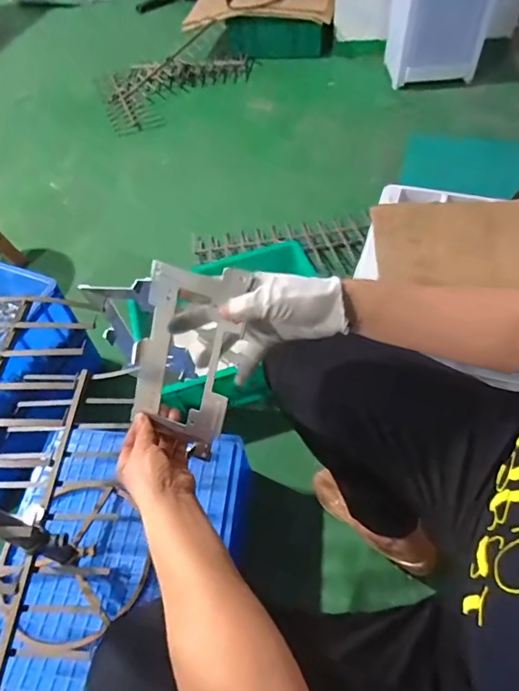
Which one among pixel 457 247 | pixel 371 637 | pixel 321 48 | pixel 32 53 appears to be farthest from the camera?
pixel 321 48

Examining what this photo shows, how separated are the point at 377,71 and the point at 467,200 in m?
0.922

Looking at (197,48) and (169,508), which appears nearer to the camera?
(169,508)

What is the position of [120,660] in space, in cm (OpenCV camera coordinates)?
(-11.6, 26.4, 37.4)

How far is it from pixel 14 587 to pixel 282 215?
4.049ft

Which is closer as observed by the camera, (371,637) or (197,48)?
(371,637)

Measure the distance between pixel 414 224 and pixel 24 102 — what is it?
1.352 m

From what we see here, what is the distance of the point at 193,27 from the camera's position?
1645mm

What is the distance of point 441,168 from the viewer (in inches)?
46.07

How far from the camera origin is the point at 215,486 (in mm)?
707

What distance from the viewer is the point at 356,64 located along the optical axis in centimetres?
148.3

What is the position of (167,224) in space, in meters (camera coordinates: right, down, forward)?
(-0.332, -0.436, 1.610)

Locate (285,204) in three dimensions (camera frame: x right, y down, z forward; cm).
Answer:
(8.5, -45.5, 143.6)

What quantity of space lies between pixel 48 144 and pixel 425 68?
1261 mm

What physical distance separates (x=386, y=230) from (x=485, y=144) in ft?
1.827

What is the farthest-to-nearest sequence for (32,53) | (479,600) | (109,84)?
(109,84)
(32,53)
(479,600)

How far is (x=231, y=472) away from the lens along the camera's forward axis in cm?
72.4

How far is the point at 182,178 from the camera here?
1495mm

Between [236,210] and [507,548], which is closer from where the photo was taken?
[507,548]

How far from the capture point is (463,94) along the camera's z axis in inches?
58.64

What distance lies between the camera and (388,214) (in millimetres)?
824

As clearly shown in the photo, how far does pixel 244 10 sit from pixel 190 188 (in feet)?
2.138

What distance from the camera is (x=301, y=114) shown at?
1375 millimetres
